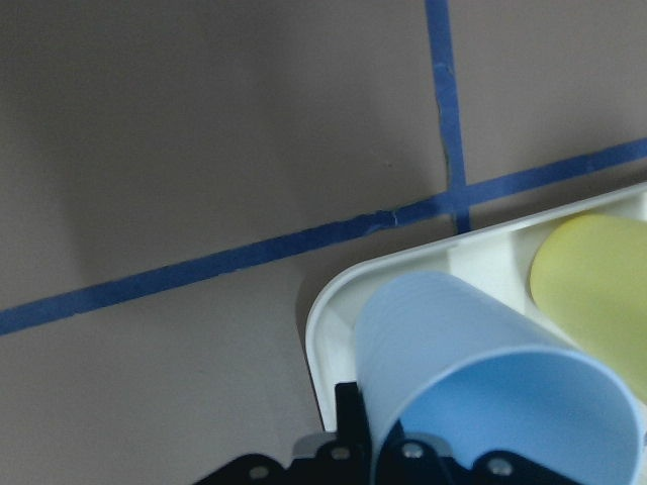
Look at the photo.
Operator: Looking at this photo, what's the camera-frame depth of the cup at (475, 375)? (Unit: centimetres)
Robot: Approximately 19.5 cm
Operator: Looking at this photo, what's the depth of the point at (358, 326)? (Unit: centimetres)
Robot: Approximately 19.7 cm
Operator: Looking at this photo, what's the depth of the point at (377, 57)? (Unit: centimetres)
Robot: Approximately 19.2 cm
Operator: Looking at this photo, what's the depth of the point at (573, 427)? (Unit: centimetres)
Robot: Approximately 16.0 cm
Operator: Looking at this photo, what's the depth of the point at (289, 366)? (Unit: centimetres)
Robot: Approximately 22.4 cm
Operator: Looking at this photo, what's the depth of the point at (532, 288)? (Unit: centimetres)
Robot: Approximately 23.6 cm
